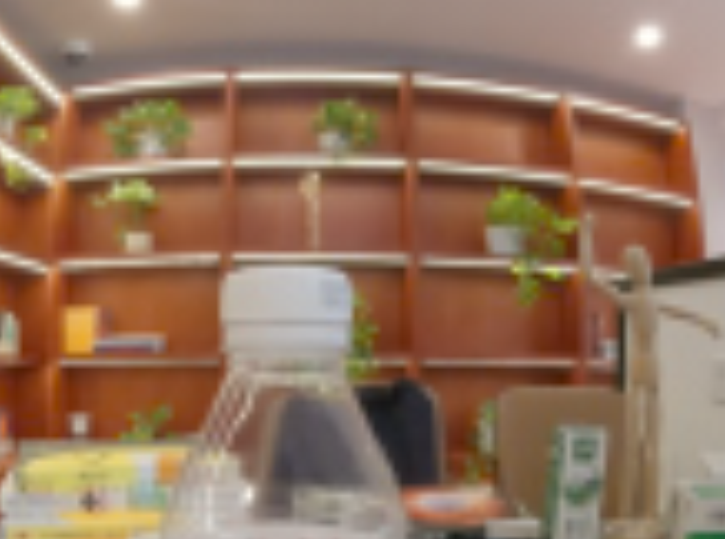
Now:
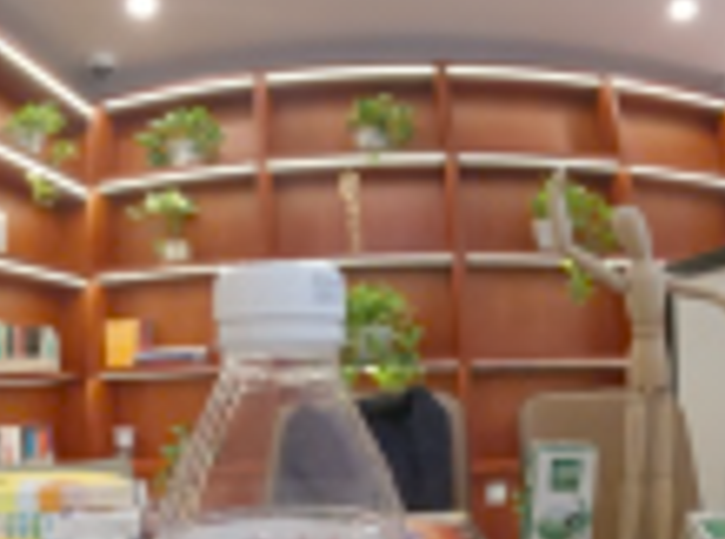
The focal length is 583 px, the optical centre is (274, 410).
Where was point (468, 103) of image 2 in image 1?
[430, 112]
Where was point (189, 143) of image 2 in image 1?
[157, 135]
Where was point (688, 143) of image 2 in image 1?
[637, 159]
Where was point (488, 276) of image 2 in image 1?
[440, 277]
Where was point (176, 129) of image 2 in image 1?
[145, 121]
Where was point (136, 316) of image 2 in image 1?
[96, 303]
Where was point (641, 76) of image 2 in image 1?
[598, 96]
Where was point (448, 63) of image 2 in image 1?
[415, 73]
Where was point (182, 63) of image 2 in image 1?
[156, 56]
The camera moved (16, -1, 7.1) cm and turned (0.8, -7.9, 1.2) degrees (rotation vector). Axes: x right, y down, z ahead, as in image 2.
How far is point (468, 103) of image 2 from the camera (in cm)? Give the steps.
In image 1: (430, 112)
Lens distortion: too large to triangulate
Depth by eye ≈ 227.9 cm
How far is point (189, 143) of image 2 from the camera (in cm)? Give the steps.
In image 1: (157, 135)
Lens distortion: too large to triangulate
Depth by eye ≈ 236.6 cm
